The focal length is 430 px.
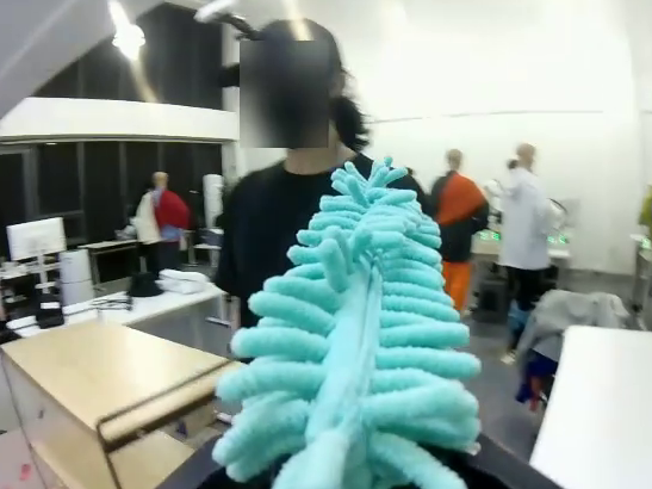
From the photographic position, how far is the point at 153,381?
437 mm

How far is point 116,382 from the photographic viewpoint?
0.428 metres

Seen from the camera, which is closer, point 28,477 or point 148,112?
point 28,477

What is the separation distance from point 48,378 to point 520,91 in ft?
18.654

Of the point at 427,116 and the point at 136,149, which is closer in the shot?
the point at 427,116

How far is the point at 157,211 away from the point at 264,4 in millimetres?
3654

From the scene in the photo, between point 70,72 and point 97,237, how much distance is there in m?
2.612

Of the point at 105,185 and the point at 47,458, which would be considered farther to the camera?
the point at 105,185

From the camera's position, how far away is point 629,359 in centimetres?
105.2

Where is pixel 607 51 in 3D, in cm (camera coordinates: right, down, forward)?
(357.2, -252.9, 426.9)

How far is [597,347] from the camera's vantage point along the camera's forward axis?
116.9 cm

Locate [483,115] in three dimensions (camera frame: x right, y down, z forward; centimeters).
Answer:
(202.7, -169.7, 514.5)

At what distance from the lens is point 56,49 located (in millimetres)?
2129

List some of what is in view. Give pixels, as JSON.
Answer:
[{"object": "fluffy turquoise microfibre duster", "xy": [354, 361]}]

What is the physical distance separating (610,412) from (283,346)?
1.054 meters

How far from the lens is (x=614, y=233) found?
186.30 inches

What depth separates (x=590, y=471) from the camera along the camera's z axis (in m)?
0.624

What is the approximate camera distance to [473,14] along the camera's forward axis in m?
4.835
